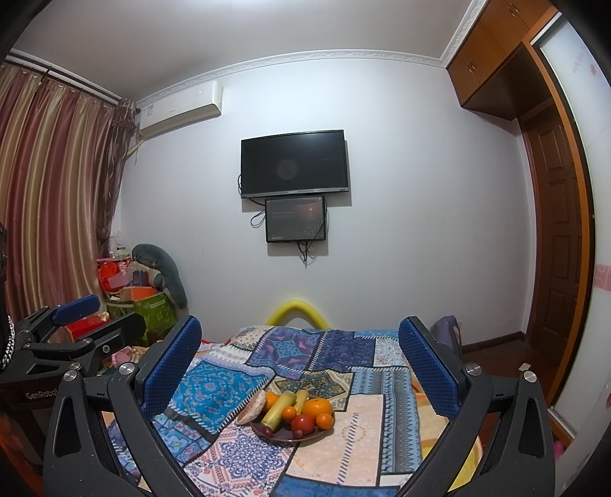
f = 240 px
[request] If you measured straight from the point at [426, 101] to the point at [140, 281] with a ruler, what would you get?
(A) 17.4 feet
(B) 4.0 feet
(C) 8.4 feet
(D) 36.2 feet
[reply] C
[request] If you measured straight from the point at [417, 108] to the point at [292, 288] with a ruler, what would you get?
(A) 8.3 feet
(B) 5.4 feet
(C) 3.5 feet
[reply] B
[request] If you measured straight from the point at [418, 206] to the point at [446, 299] with a ruler, what would you get?
(A) 2.3 feet
(B) 1.1 feet
[reply] A
[request] what's the gap in depth from the point at [267, 371] to the point at [140, 281]
(A) 0.9 feet
(B) 4.4 feet
(C) 1.5 feet
(D) 2.6 feet
[reply] D
[request] How far back from the lens is the point at [446, 299]?
(A) 4.8 feet
(B) 6.9 feet
[reply] A
[request] What's the distance from my viewpoint to the point at [426, 101]?
(A) 3.1 feet
(B) 4.5 feet
[reply] B
[request] Estimate the camera's range to the point at [417, 108].
(A) 4.5 feet
(B) 13.0 feet
(C) 9.1 feet
(D) 6.4 feet
[reply] A
[request] camera to the point at [418, 206] distance pls
(A) 4.8 feet
(B) 2.6 feet
(C) 0.8 feet
(D) 1.4 feet
[reply] A
